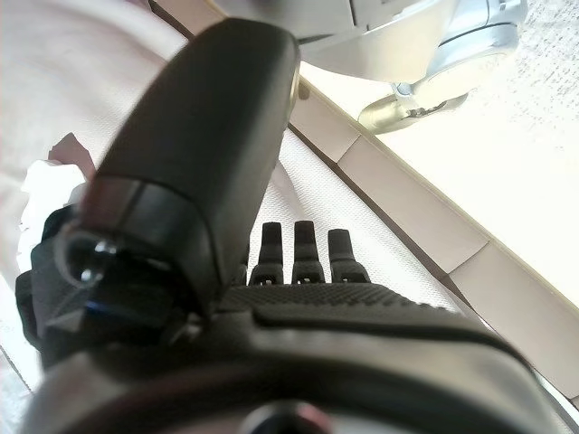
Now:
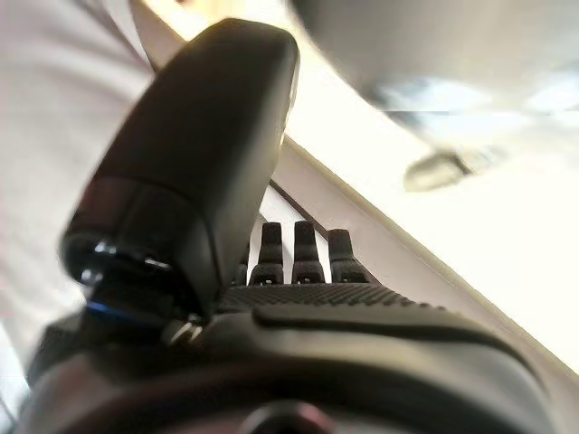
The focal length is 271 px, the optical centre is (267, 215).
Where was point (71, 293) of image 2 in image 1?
hidden
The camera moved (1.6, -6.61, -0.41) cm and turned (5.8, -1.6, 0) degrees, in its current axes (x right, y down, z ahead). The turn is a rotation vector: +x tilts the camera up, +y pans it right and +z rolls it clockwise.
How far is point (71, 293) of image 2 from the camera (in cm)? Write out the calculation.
In image 1: hidden, so can't triangulate
Depth by eye ≈ 47.8 cm
